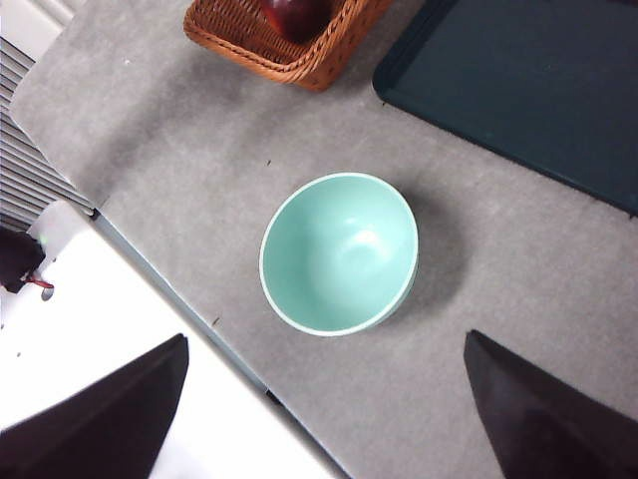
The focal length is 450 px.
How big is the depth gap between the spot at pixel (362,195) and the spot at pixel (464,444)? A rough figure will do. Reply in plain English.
That's about 58 millimeters.
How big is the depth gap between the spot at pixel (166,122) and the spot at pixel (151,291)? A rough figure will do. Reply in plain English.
That's about 78 millimeters.
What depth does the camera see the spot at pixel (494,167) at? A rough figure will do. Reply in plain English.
Looks like 349 millimeters.
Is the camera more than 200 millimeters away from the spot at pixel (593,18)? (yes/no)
yes
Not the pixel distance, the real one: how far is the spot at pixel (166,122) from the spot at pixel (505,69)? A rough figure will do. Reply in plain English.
Around 360 millimeters, point to point.
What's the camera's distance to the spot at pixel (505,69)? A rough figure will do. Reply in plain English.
Estimated at 370 millimeters.
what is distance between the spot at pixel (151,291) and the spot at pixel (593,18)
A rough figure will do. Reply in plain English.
I get 451 millimeters.
